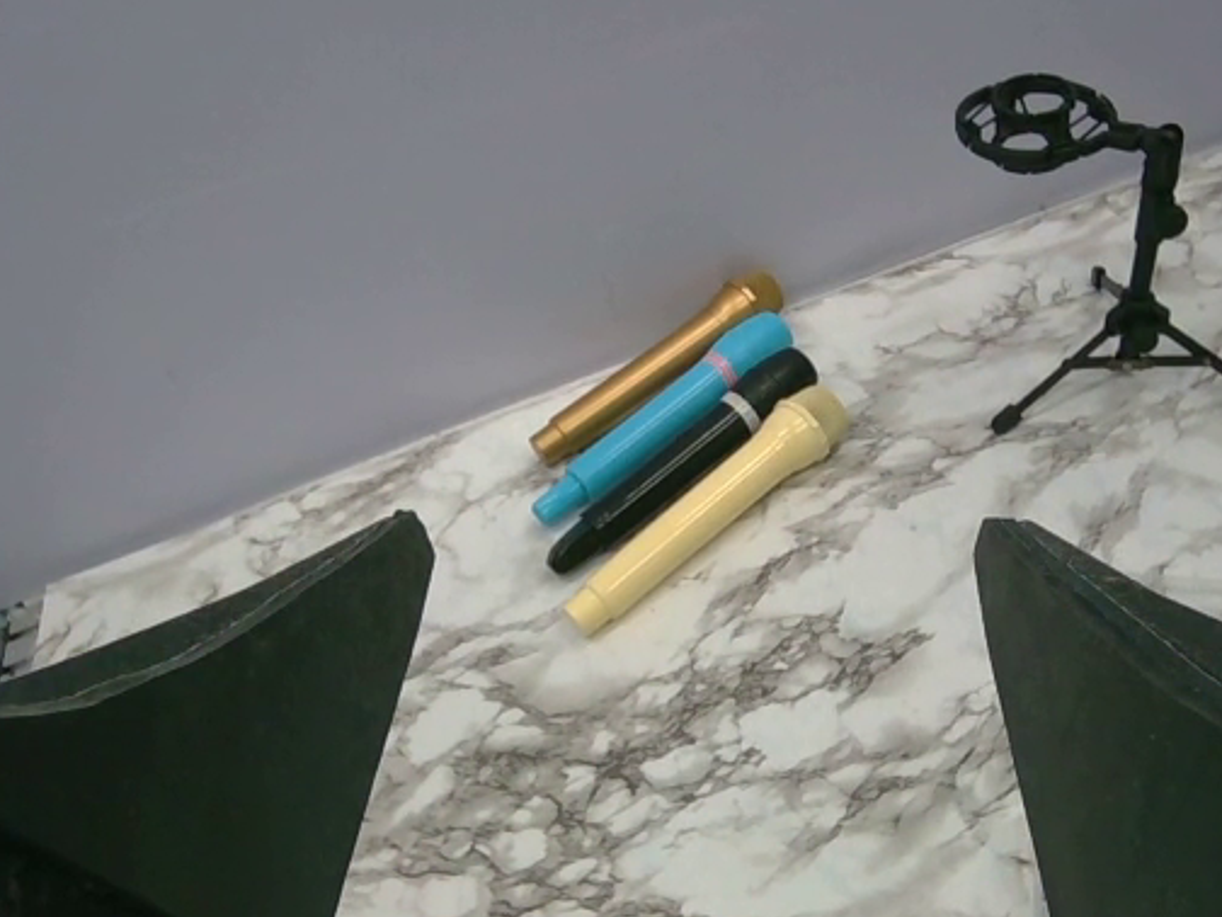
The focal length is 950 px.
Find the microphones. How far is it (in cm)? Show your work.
Pixel: (694, 510)
Edge pixels: (584, 631), (837, 397)
Apparent span = sqrt((837 - 584)^2 + (631 - 397)^2) = 345 px
True span: about 23.0 cm
Distance from the camera = focal length * true span / apparent span = 950 * 23.0 / 345 = 63.3 cm
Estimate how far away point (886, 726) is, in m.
0.530
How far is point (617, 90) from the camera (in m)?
0.636
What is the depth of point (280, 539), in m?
0.693
